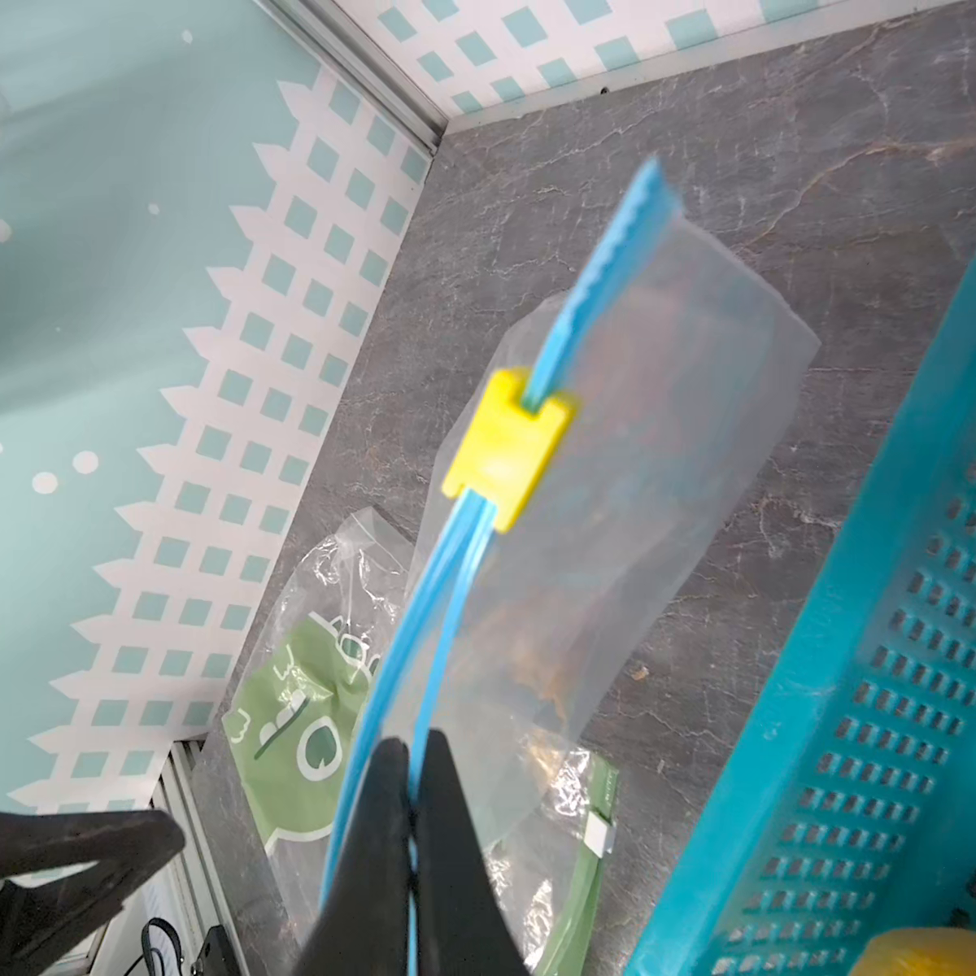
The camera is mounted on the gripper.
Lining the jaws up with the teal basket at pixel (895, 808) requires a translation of 6.3 in to the right and 3.4 in down.
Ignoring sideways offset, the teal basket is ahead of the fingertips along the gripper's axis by 2.1 in.
